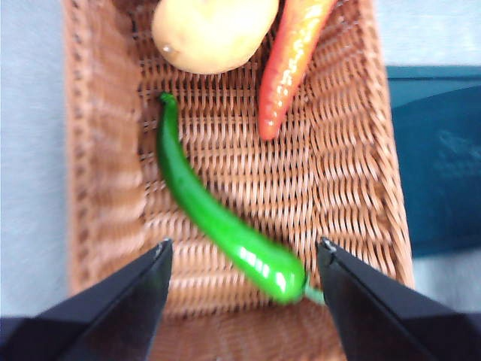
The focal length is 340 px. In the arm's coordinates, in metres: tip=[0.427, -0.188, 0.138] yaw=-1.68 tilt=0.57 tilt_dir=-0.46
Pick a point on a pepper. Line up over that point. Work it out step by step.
Pepper: pixel (219, 226)
Spot straight below the gripper: (216, 247)
Offset right in the picture ≈ 0.001 m
Offset up in the picture ≈ 0.012 m
Picture right, in the arm's axes = (cos(yaw), sin(yaw)) = (cos(-1.68), sin(-1.68)) = (-0.109, -0.994)
Picture up, in the arm's axes = (-sin(yaw), cos(yaw)) = (0.994, -0.109)
Move = offset right · picture right + offset up · picture up = 0.001 · (-0.109, -0.994) + 0.012 · (0.994, -0.109) = (0.012, -0.002) m
Goal = tip + move = (0.427, -0.188) + (0.012, -0.002) = (0.439, -0.190) m
Distance to move = √(0.012² + (-0.002)²) = 0.012 m
Lined up already (within 0.02 m)? 0.012 < 0.02, so yes
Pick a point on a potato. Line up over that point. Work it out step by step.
Potato: pixel (212, 31)
Spot straight below the gripper: (216, 247)
Offset right in the picture ≈ -0.008 m
Offset up in the picture ≈ 0.126 m
Picture right, in the arm's axes = (cos(yaw), sin(yaw)) = (cos(-1.68), sin(-1.68)) = (-0.109, -0.994)
Picture up, in the arm's axes = (-sin(yaw), cos(yaw)) = (0.994, -0.109)
Move = offset right · picture right + offset up · picture up = -0.008 · (-0.109, -0.994) + 0.126 · (0.994, -0.109) = (0.126, -0.006) m
Goal = tip + move = (0.427, -0.188) + (0.126, -0.006) = (0.553, -0.194) m
Distance to move = √(0.126² + (-0.006)²) = 0.126 m
Lined up already (within 0.02 m)? 0.126 ≥ 0.02, so no
